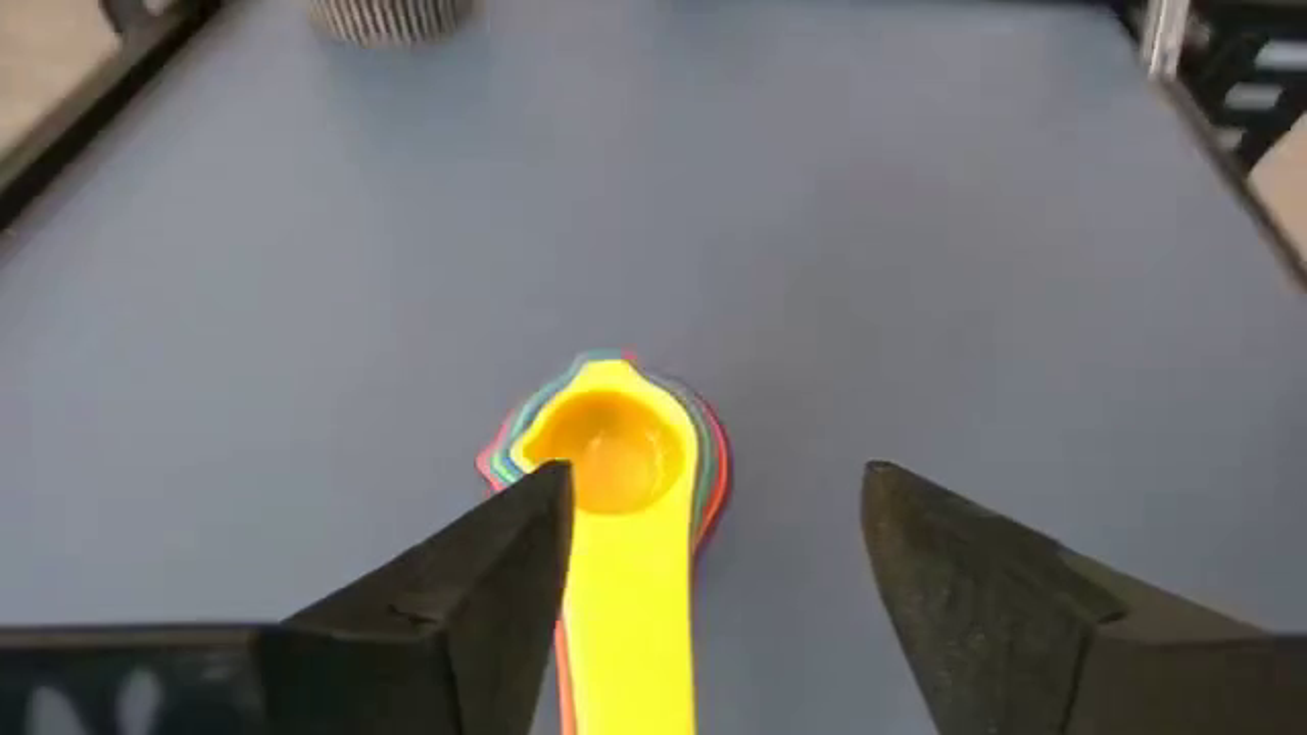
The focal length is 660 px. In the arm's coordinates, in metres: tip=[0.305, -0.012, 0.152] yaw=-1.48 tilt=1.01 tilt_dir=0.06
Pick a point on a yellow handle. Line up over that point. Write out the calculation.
Yellow handle: at (623, 615)
Spot straight below the gripper: (677, 660)
Gap right in the picture ≈ -0.016 m
Gap up in the picture ≈ 0.012 m
Picture right, in the arm's axes = (cos(yaw), sin(yaw)) = (cos(-1.48), sin(-1.48)) = (0.091, -0.996)
Picture up, in the arm's axes = (-sin(yaw), cos(yaw)) = (0.996, 0.091)
Move = gap right × picture right + gap up × picture up = -0.016 × (0.091, -0.996) + 0.012 × (0.996, 0.091) = (0.010, 0.017) m
New position = tip + move = (0.305, -0.012) + (0.010, 0.017) = (0.315, 0.005) m
Distance to move = √(0.010² + 0.017²) = 0.01972 m
Lined up before the move (within 0.02 m)? 0.01972 < 0.02, so yes
